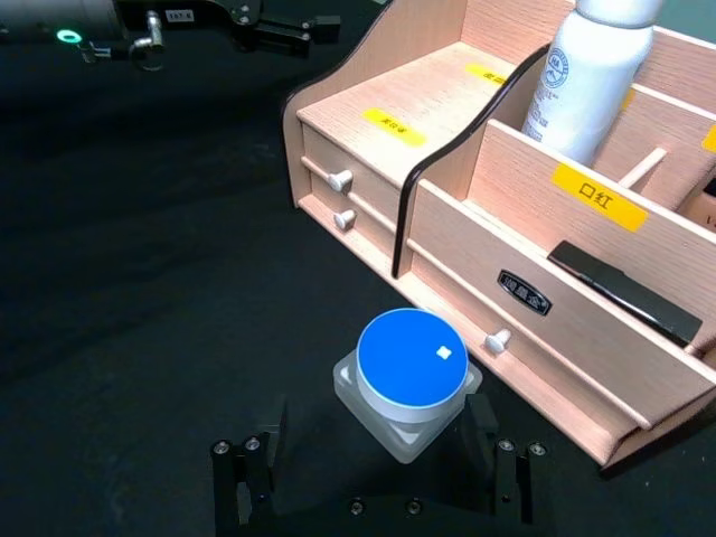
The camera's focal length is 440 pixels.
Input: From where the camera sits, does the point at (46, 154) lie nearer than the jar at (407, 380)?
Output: no
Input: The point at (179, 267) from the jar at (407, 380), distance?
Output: approximately 7.7 inches
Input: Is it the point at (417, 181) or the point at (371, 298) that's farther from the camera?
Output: the point at (371, 298)
